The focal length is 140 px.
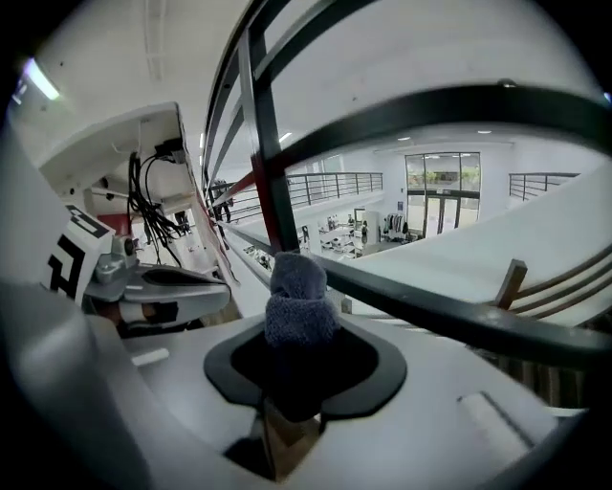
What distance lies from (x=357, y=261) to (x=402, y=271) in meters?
0.674

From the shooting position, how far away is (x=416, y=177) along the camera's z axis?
566.2 centimetres

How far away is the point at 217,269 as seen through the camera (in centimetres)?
112.6

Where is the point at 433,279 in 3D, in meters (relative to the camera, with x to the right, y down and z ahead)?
(1.362, 0.437, 1.280)

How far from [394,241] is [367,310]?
245.89 inches

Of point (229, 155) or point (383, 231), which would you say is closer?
point (229, 155)

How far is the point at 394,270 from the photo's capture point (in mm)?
1655

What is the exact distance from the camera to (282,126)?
298.7 cm

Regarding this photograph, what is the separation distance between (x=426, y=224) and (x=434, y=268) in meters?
6.600

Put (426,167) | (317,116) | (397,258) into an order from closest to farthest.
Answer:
1. (397,258)
2. (317,116)
3. (426,167)

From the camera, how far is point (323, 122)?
143.34 inches

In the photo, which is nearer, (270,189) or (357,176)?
(270,189)

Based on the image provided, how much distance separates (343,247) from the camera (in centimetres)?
541.8

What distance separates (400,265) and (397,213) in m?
6.430

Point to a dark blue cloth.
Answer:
(296,293)

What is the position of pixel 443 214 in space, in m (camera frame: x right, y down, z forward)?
(6.207, -1.193, 5.285)

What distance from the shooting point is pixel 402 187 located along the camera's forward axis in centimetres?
620.4

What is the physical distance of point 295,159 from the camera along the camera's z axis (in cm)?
18.2
